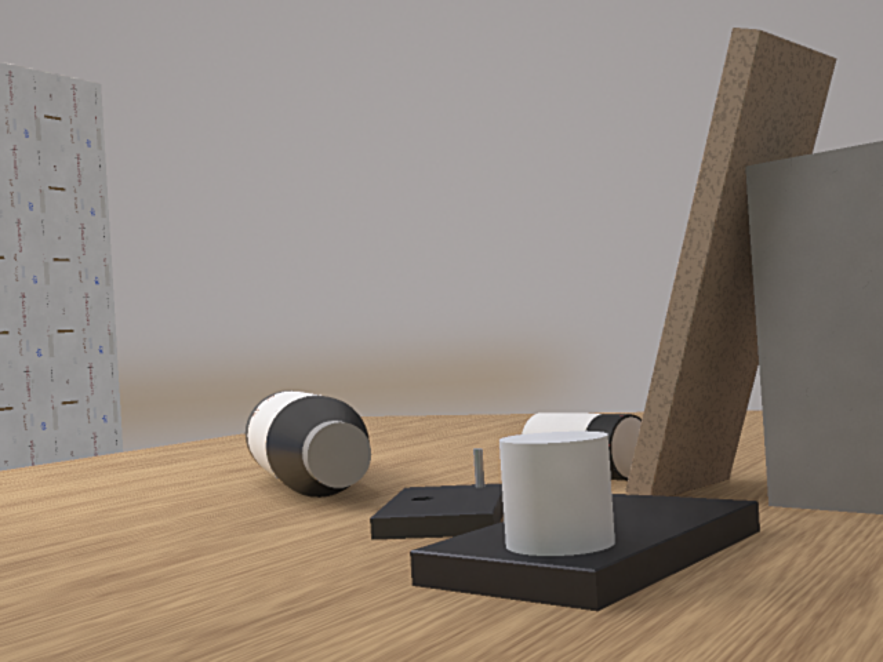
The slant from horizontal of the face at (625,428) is 89 degrees.
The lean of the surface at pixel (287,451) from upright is 2 degrees.
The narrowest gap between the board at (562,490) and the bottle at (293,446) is 11.6 cm.
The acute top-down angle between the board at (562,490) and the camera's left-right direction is 51 degrees.
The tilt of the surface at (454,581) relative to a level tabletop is 90 degrees.
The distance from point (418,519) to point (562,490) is 10.8 cm.
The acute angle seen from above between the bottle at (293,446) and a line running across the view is 72 degrees.
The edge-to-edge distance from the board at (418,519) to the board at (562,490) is 2.2 cm.
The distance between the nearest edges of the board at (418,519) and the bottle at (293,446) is 1.9 cm.
